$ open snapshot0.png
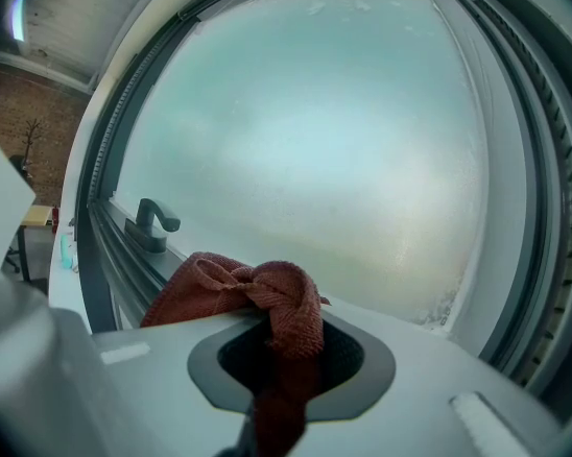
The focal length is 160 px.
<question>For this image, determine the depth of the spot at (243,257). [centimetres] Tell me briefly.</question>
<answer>Looks like 15.6 centimetres.</answer>
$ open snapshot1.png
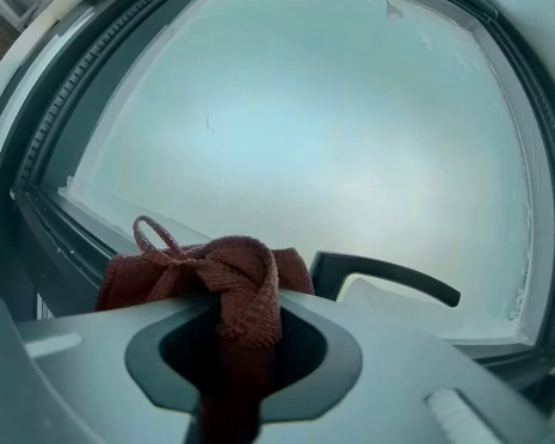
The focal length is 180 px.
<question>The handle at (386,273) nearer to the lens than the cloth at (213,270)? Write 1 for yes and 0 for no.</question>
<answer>0</answer>
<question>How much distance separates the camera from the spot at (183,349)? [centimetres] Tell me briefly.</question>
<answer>Depth: 6.4 centimetres.</answer>
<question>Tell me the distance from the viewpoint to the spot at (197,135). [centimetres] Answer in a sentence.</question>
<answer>It's roughly 17.9 centimetres from the lens.</answer>
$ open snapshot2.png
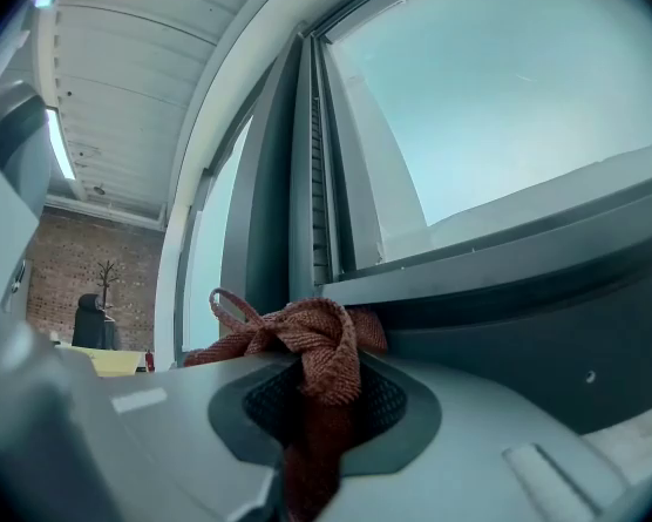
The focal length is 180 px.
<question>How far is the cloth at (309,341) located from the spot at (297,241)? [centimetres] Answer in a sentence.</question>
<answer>It's about 7.7 centimetres.</answer>
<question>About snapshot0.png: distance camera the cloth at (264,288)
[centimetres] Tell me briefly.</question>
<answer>Roughly 8.1 centimetres from the viewpoint.</answer>
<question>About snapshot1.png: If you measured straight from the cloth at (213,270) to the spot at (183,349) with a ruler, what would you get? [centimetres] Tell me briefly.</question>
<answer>Estimated: 3.9 centimetres.</answer>
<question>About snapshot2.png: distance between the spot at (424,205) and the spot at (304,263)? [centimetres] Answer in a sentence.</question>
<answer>It's about 12.4 centimetres.</answer>
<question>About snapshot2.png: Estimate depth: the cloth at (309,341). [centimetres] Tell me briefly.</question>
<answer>Around 7.8 centimetres.</answer>
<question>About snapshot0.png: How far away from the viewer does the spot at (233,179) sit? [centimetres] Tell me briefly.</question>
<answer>About 16.4 centimetres from the camera.</answer>
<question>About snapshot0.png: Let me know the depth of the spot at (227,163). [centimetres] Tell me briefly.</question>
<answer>About 16.8 centimetres from the camera.</answer>
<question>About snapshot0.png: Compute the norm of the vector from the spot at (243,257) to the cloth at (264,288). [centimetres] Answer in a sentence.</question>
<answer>The distance is about 8.1 centimetres.</answer>
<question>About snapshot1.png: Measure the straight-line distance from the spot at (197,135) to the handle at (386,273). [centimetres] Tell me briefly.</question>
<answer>About 22.6 centimetres.</answer>
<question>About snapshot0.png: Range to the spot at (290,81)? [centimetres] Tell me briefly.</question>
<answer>Approximately 14.4 centimetres.</answer>
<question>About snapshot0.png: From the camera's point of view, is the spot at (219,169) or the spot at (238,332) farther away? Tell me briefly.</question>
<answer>Looks like the spot at (219,169).</answer>
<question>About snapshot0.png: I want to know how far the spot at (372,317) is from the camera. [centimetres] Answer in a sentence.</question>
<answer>The depth is 11.0 centimetres.</answer>
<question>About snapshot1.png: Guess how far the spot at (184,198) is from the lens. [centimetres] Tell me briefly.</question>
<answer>Somewhere near 17.1 centimetres.</answer>
